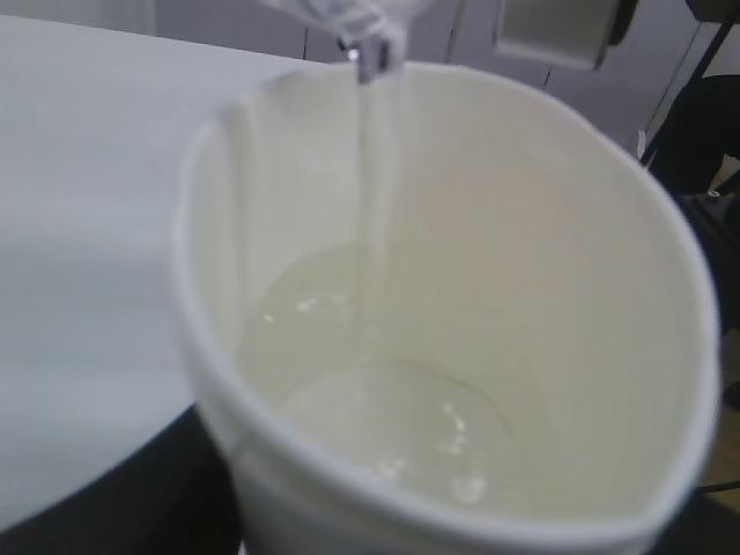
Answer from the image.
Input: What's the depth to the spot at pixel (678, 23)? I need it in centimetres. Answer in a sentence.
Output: Relative to the camera, the spot at pixel (678, 23) sits at a depth of 146.4 cm.
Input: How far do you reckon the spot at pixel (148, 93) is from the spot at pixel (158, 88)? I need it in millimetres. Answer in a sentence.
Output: The real-world distance between the spot at pixel (148, 93) and the spot at pixel (158, 88) is approximately 10 mm.
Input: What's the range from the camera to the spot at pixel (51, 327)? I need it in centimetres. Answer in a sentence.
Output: In this image, the depth of the spot at pixel (51, 327) is roughly 22.0 cm.
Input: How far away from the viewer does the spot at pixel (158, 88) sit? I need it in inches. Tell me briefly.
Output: The spot at pixel (158, 88) sits 15.2 in from the camera.
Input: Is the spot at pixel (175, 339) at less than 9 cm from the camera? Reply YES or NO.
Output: NO
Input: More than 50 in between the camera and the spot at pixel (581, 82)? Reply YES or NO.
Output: YES
